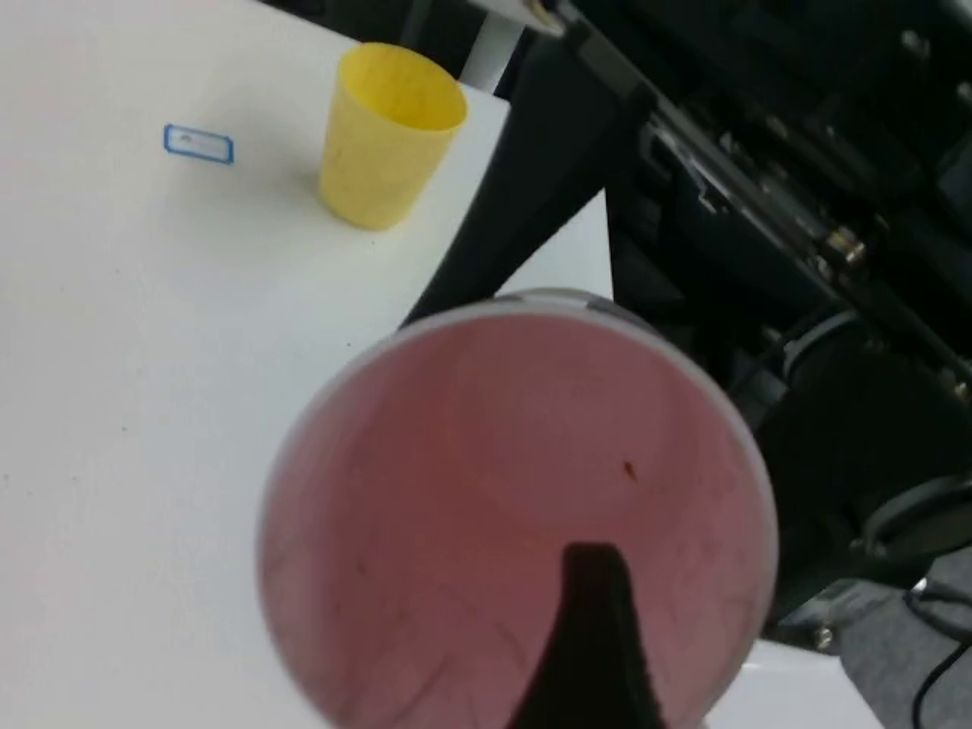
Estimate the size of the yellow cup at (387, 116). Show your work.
Physical size ≈ 10.1 cm
Edges: (333, 210), (422, 56)
Size in the image = sqrt((422 - 333)^2 + (210 - 56)^2) = 178 px
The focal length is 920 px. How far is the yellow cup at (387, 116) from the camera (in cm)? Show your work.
Depth = focal length * physical size / size in the image = 920 * 10.1 / 178 = 52.2 cm
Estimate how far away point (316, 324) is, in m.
0.481
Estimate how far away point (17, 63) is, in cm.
53.6
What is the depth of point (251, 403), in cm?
42.9
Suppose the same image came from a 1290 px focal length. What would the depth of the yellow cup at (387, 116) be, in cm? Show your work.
Depth = focal length * physical size / size in the image = 1290 * 10.1 / 178 = 73.2 cm
